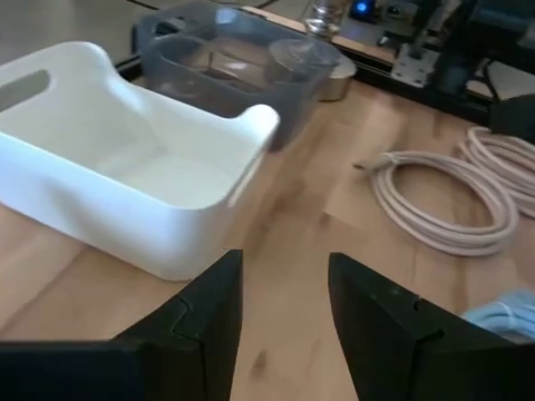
jaws left of the beige coil? Reply YES or NO. Answer: YES
The beige coil: which way does the white bin at (117,167) have to move to get there, right or left? Answer: right
Is the gripper's fingertip position past the white bin at (117,167) after moving 0.17 m forward? Reply YES or NO. Answer: NO
